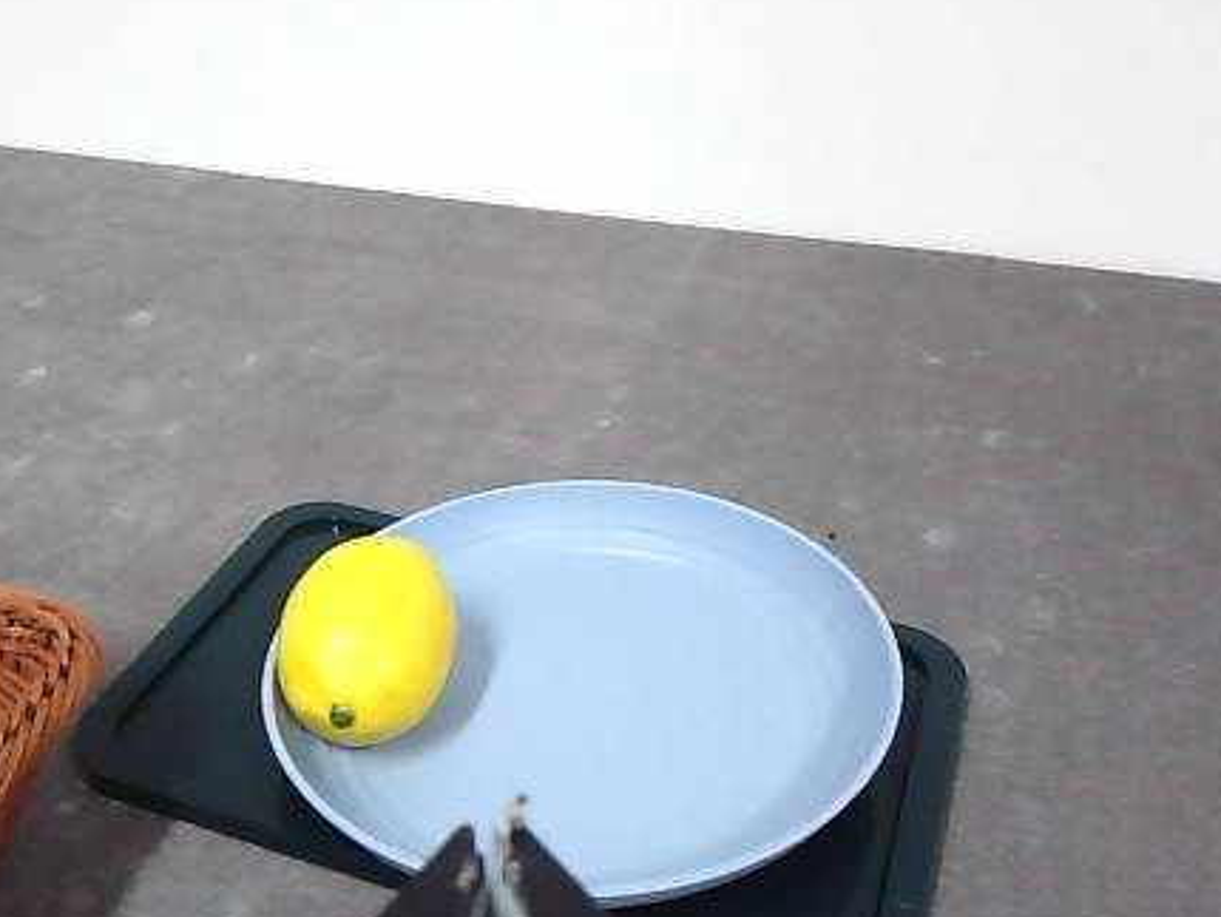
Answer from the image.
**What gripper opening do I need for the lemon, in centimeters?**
5.4

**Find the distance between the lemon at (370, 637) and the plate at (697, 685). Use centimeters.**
11.3

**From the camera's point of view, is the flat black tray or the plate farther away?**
plate

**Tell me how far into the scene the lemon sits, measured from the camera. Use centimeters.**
37.7

